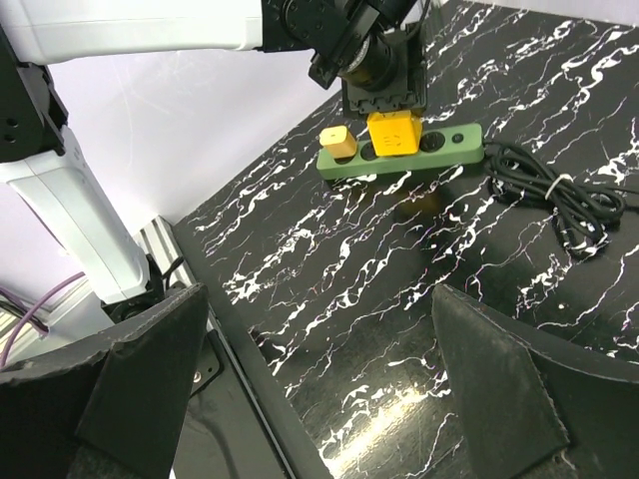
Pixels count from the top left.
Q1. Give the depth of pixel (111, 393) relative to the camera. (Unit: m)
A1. Depth: 0.083 m.

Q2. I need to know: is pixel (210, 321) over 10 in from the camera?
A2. yes

